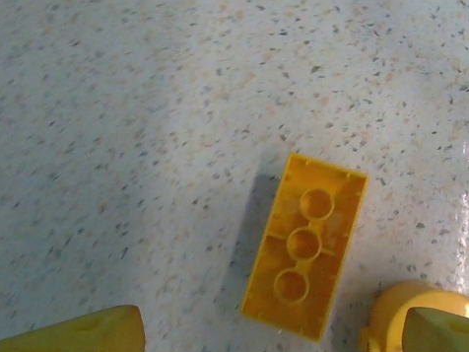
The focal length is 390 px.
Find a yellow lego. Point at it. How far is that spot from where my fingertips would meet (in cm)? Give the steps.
Where the fingertips would meet: at (271, 328), depth ≈ 9.3 cm
Yellow lego: at (293, 281), depth ≈ 14.4 cm
Forward = object depth - fingertip depth = 14.4 - 9.3 = 5.1 cm
Right of the fingertips ≈ 0.9 cm
Down from the fingertips ≈ 0.1 cm
Distance = √(forward² + right² + down²) = √(5.1² + 0.9² + 0.1²) = 5.2 cm
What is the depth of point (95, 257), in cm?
16.8
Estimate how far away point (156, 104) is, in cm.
17.6
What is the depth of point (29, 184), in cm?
17.4
